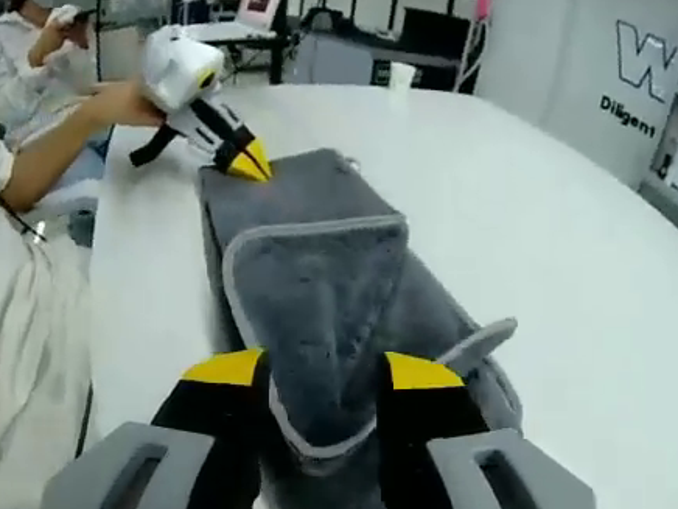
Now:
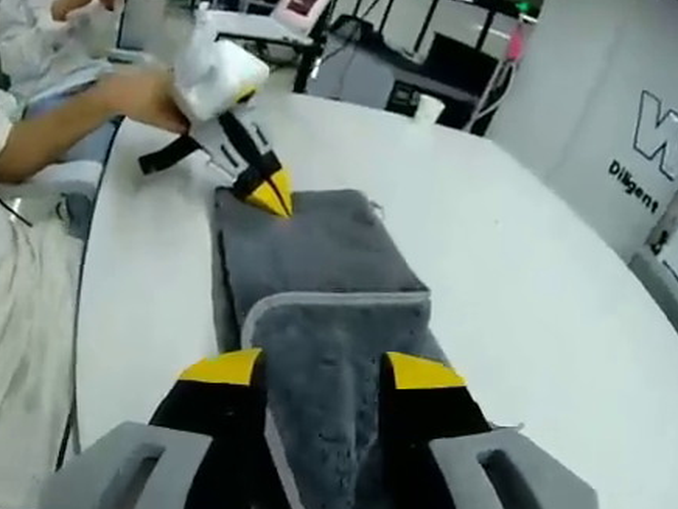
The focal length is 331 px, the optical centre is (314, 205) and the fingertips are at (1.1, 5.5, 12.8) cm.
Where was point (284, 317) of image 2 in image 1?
[260, 247]
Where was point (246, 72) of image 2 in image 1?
[204, 59]
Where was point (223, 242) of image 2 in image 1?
[208, 207]
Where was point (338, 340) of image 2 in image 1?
[314, 262]
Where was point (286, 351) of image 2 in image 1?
[263, 274]
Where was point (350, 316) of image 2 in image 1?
[326, 243]
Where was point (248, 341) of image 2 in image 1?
[230, 274]
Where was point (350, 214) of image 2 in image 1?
[325, 168]
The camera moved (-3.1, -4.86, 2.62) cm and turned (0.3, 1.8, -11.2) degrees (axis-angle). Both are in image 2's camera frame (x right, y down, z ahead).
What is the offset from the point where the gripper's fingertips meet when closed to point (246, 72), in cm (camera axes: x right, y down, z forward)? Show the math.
Same point in image 1: (204, 59)
Lens distortion: too large to triangulate
Estimated depth ~ 25.4 cm
Right of the camera ~ -5.7 cm
Down from the camera ~ -11.0 cm
From the fingertips = (right, down, depth) - fingertips = (-5.7, -11.0, 25.4) - (1.1, 5.5, 12.8) = (-6.8, -16.5, 12.6) cm
Between the fingers? no
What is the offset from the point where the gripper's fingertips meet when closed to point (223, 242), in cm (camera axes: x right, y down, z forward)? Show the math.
Same point in image 1: (208, 207)
Lens distortion: small
Corrected for the turn = (208, 207) rotated by (-0.3, -1.8, 11.2) degrees = (198, 187)
Disparity in y = 187 - 242 = -55 px
Pixels from centre = 187 - 205 = -18 px
Depth = (focal length * move down - pixels from centre * move ahead) / disparity = (331 * (-4.86) - (-18) * 2.62) / (-55) = (-1608.66 - (-47.16)) / (-55) = -1561.5 / (-55) = 28.4 cm
Right of the camera ~ -8.1 cm
Down from the camera ~ 3.3 cm
From the fingertips = (right, down, depth) - fingertips = (-8.1, 3.3, 28.4) - (1.1, 5.5, 12.8) = (-9.2, -2.2, 15.6) cm
Between the fingers? no
